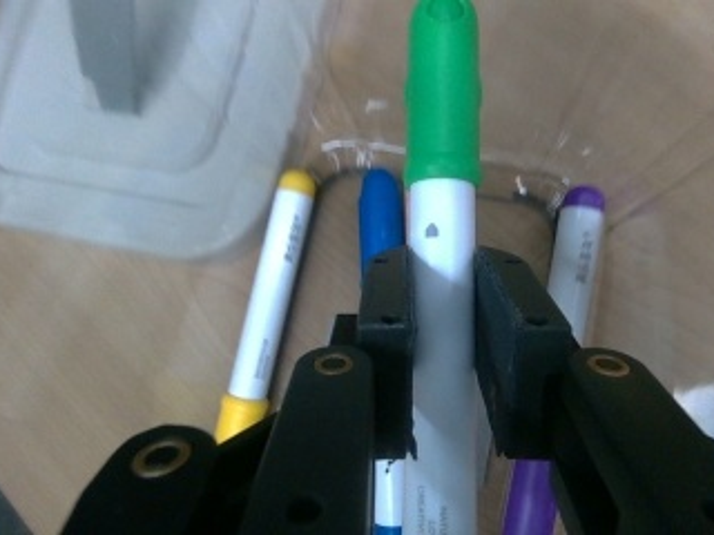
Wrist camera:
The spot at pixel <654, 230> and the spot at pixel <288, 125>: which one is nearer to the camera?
spot at pixel <654, 230>
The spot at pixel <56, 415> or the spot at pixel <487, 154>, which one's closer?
spot at pixel <487, 154>
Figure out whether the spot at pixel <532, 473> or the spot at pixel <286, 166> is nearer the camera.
spot at pixel <532, 473>
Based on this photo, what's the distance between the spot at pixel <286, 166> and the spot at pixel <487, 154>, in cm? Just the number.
8
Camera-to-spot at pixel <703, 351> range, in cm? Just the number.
17
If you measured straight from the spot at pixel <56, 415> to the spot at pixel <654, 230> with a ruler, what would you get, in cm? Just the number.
26
